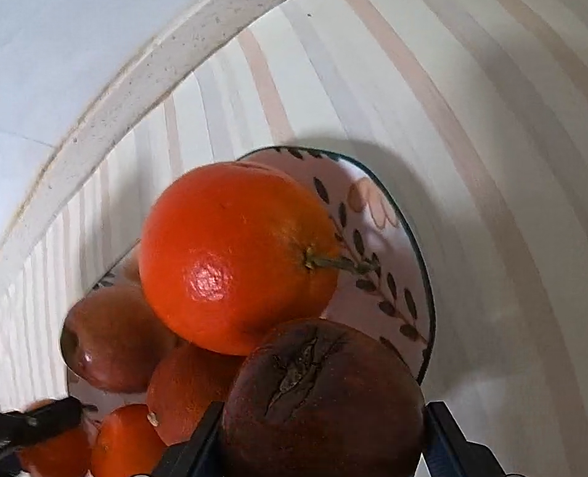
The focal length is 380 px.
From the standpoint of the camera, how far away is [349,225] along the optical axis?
0.168m

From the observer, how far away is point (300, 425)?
7.9cm

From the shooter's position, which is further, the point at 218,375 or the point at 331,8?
the point at 331,8

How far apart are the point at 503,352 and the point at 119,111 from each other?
339mm

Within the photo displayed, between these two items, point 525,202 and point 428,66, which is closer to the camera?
point 525,202

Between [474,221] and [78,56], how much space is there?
1.011 feet

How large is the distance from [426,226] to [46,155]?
357 millimetres

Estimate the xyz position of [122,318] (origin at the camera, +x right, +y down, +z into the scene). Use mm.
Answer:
(-91, 38, 183)

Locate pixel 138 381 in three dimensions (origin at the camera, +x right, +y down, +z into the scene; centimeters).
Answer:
(-8.5, 7.3, 18.2)

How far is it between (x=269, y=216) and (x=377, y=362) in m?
0.057

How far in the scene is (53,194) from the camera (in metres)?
0.354

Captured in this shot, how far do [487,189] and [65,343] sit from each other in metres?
0.229

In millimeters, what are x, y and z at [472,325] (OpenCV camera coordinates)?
(74, 34, 143)

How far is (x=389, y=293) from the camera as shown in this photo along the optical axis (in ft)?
0.489

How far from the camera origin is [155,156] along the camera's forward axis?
0.290 m

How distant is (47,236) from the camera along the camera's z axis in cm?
39.0

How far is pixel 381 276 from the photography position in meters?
0.154

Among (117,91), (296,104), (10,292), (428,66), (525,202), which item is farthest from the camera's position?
(10,292)

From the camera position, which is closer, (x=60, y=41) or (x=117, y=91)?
(x=60, y=41)

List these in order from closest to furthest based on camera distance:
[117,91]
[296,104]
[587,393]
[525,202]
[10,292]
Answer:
1. [587,393]
2. [525,202]
3. [296,104]
4. [117,91]
5. [10,292]

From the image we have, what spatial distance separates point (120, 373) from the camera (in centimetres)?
17.5

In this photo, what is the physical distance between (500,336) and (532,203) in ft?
0.195

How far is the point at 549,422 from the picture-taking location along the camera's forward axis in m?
0.114
